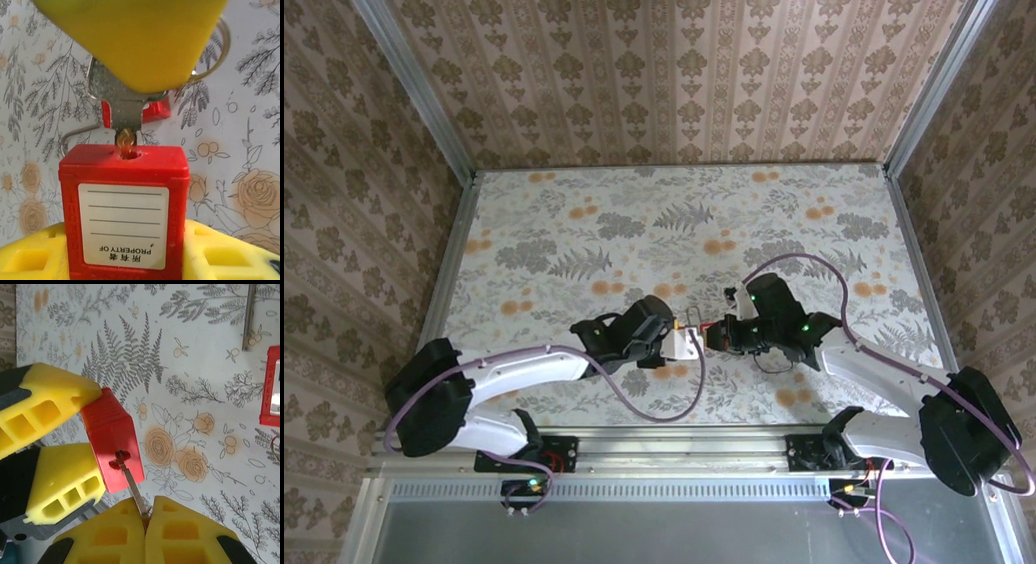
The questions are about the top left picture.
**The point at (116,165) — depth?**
69 millimetres.

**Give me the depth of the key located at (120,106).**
72 millimetres.

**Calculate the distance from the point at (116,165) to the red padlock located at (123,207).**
13 millimetres.

